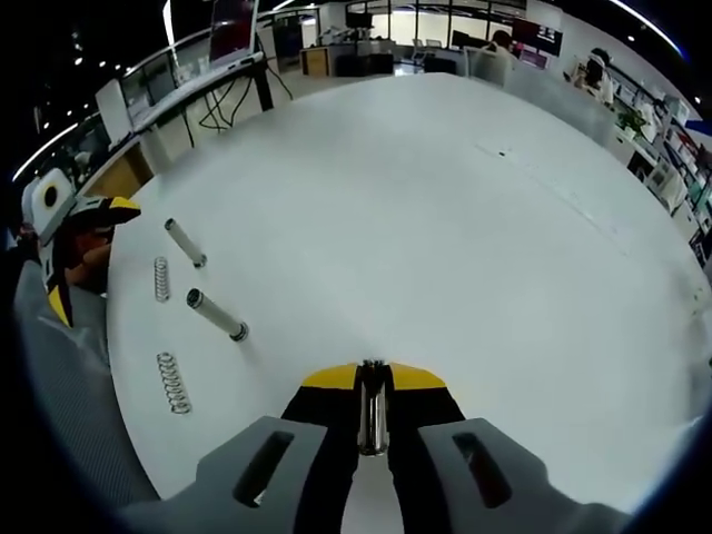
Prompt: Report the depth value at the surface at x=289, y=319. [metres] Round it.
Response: 0.16 metres

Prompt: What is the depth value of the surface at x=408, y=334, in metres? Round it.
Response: 0.15 metres

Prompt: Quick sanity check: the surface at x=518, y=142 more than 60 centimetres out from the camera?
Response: No

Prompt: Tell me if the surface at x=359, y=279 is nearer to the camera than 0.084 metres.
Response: No

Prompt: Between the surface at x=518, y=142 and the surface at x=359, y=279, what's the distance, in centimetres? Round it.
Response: 40 centimetres

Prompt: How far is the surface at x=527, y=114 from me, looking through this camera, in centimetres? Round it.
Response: 47 centimetres

